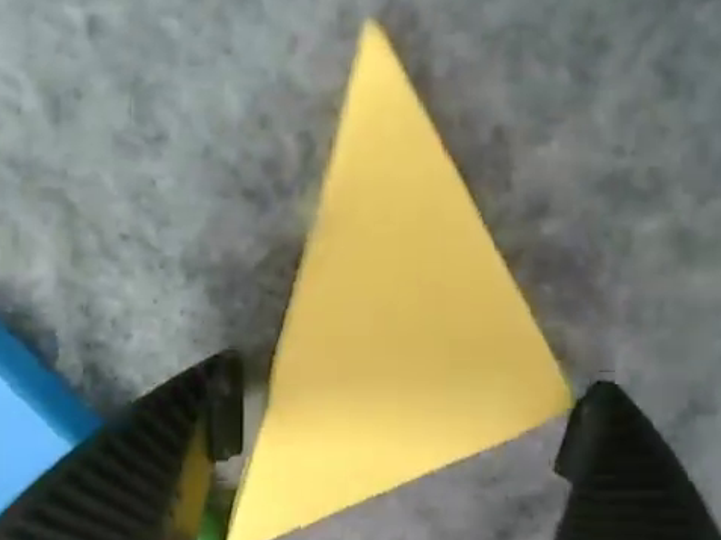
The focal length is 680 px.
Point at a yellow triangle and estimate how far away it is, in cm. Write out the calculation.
Position in the image: (416, 362)
Opposite edges: (295, 286), (552, 355)
Span in the image = √((552 − 295)² + (355 − 286)²) = 266 px
Actual span ≈ 4.0 cm
Distance from the camera = focal length × actual span / span in the image = 680 × 4.0 / 266 = 10.2 cm
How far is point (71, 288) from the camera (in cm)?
11.2
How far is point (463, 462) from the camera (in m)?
0.123
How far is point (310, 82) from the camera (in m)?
0.096
